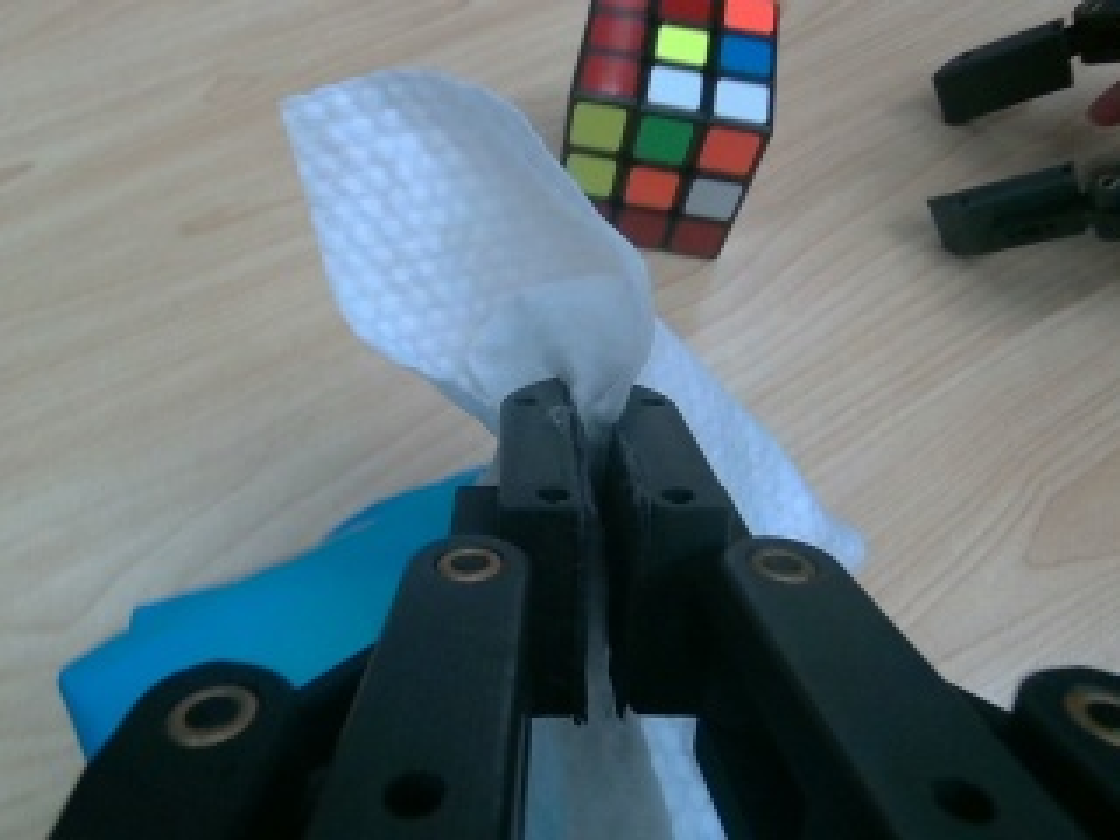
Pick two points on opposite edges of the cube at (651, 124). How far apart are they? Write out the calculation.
Physical size ≈ 5.5 cm
Opposite edges: (569, 120), (772, 131)
Apparent size = √((772 - 569)² + (131 - 120)²) = 203 px
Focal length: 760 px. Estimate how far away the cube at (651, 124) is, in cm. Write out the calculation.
Depth = focal length · physical size / apparent size = 760 · 5.5 / 203 = 20.6 cm
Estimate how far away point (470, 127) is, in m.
0.119
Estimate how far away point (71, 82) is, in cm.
27.9
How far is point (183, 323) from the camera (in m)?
0.234
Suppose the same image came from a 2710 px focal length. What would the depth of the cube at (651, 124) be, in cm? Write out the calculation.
Depth = focal length · physical size / apparent size = 2710 · 5.5 / 203 = 73.4 cm
